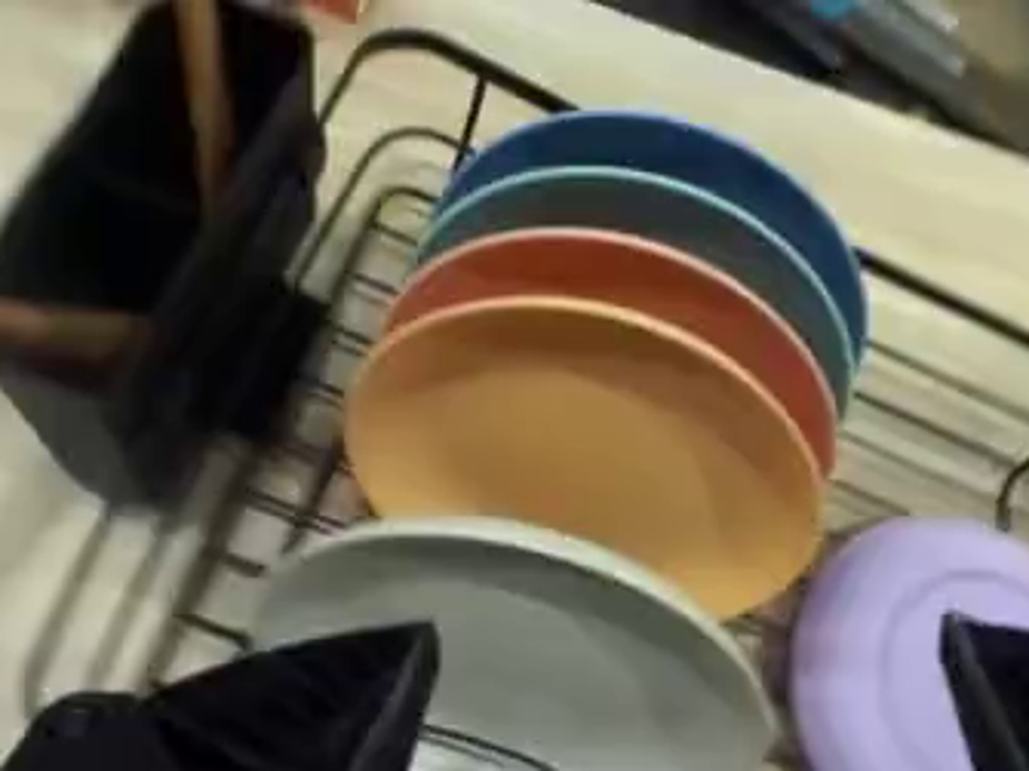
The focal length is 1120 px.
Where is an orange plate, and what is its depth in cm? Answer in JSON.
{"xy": [551, 413], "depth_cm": 40.7}
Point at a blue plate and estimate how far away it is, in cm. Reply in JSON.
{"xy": [634, 139], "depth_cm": 37.8}
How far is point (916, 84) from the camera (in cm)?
208.1
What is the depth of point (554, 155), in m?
0.39
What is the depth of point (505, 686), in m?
0.42
